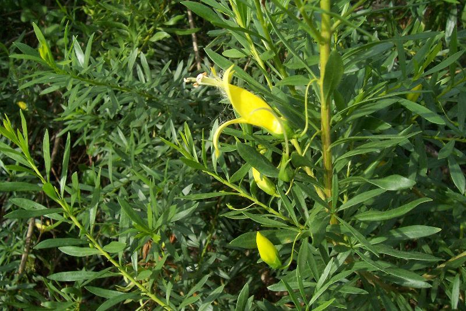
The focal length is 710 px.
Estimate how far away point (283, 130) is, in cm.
26.4
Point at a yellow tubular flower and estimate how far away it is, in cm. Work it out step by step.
Location: (246, 108)
Endpoints: (200, 76), (282, 135)
Span in the image = sqrt((282 - 200)**2 + (135 - 76)**2) = 101 px
Actual span ~ 3.8 cm
Distance = focal length * actual span / span in the image = 710 * 3.8 / 101 = 26.7 cm
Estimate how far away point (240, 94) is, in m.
0.27
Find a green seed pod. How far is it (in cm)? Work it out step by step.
Location: (285, 170)
Endpoints: (283, 154), (286, 182)
Span in the image = sqrt((286 - 283)**2 + (182 - 154)**2) = 28 px
Actual span ~ 1.1 cm
Distance = focal length * actual span / span in the image = 710 * 1.1 / 28 = 27.9 cm
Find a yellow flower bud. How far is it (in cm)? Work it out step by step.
Location: (268, 251)
Endpoints: (257, 231), (278, 268)
Span in the image = sqrt((278 - 257)**2 + (268 - 231)**2) = 43 px
Actual span ~ 1.7 cm
Distance = focal length * actual span / span in the image = 710 * 1.7 / 43 = 28.1 cm
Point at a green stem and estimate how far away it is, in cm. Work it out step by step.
Location: (108, 255)
Endpoints: (57, 200), (168, 310)
Span in the image = sqrt((168 - 57)**2 + (310 - 200)**2) = 156 px
Actual span ~ 7.2 cm
Distance = focal length * actual span / span in the image = 710 * 7.2 / 156 = 32.8 cm
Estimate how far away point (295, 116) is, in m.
0.28
